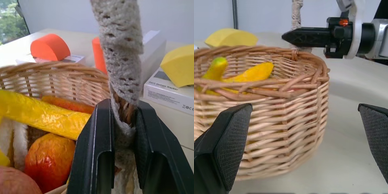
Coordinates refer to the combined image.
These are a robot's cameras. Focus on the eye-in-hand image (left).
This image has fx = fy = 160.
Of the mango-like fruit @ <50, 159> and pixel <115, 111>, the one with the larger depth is the mango-like fruit @ <50, 159>.
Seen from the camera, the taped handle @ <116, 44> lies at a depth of 6cm.
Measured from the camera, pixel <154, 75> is 31cm away.
